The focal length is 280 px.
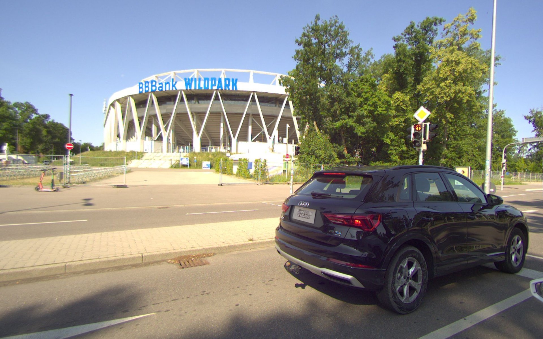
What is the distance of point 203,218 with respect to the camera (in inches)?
343

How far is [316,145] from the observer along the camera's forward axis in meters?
30.3

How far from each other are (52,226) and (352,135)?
32.8 metres

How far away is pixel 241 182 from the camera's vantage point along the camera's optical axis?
25.2m

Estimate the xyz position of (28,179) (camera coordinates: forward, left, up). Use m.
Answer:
(20.28, 17.83, -0.59)

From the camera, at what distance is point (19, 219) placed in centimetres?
822

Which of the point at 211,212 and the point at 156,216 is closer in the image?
the point at 156,216

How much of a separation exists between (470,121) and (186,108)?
2572 inches

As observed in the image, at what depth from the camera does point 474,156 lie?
1891 inches

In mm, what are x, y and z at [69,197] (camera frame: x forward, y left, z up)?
(13144, 9655, -1197)

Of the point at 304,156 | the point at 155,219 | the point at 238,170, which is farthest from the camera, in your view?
the point at 238,170

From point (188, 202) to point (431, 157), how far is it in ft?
125

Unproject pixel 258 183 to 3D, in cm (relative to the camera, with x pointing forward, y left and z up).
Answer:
(2429, 132, -98)

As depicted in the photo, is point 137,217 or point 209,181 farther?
point 209,181

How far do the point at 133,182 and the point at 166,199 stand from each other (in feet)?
30.1

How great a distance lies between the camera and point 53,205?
11.2 metres

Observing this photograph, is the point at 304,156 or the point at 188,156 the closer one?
the point at 304,156

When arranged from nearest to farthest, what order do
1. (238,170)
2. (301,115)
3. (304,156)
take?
(304,156), (238,170), (301,115)

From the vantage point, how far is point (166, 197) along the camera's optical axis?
14.7m

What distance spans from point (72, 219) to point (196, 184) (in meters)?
13.6

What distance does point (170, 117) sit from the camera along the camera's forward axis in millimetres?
77523

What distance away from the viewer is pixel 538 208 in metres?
12.0

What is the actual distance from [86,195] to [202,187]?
23.6ft
